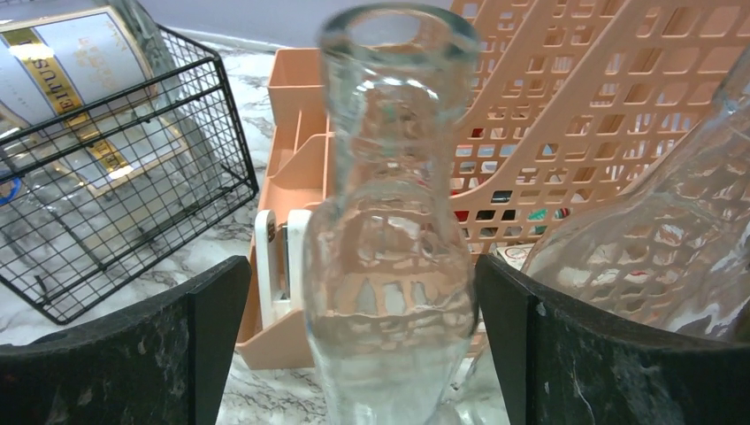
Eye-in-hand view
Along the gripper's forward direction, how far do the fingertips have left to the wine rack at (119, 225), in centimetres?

11.4 cm more.

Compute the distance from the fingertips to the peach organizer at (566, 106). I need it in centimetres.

16.1 cm, roughly.

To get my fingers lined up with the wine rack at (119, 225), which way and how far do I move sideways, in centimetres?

Best guess: 20.8 cm left.

